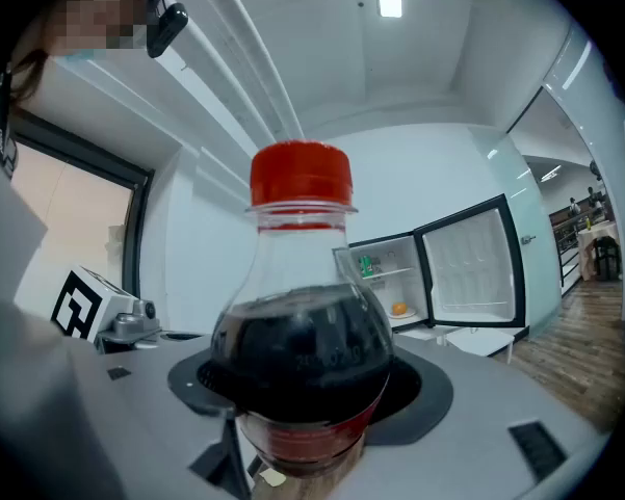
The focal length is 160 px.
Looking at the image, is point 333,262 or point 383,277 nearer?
point 333,262

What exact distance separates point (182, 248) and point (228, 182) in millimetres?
544

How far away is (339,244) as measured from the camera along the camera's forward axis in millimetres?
75

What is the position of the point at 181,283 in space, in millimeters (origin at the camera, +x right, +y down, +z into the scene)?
(-550, 138, 532)

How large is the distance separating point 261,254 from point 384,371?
0.085 m

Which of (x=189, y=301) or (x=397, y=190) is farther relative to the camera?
(x=397, y=190)

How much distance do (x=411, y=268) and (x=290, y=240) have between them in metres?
0.877

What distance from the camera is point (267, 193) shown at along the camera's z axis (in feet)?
0.217

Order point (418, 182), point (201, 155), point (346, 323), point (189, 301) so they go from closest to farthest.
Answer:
point (346, 323) → point (189, 301) → point (201, 155) → point (418, 182)

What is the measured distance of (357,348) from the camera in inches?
2.36

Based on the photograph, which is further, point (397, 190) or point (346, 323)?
point (397, 190)

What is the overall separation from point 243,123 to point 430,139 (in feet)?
5.675

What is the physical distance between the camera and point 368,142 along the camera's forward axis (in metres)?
1.356

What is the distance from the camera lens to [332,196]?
68mm

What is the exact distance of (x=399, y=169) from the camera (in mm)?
1237

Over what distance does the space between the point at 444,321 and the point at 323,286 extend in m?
0.799

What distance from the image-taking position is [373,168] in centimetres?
129.3

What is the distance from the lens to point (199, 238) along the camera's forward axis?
661 millimetres

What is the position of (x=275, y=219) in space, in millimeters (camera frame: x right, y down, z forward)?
(-17, -14, 70)

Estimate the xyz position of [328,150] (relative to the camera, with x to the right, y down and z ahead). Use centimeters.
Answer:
(0.8, -4.8, 6.8)

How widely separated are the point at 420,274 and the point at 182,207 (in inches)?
45.50

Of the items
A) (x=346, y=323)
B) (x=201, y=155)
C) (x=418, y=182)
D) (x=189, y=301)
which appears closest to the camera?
(x=346, y=323)

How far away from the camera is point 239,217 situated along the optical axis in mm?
993
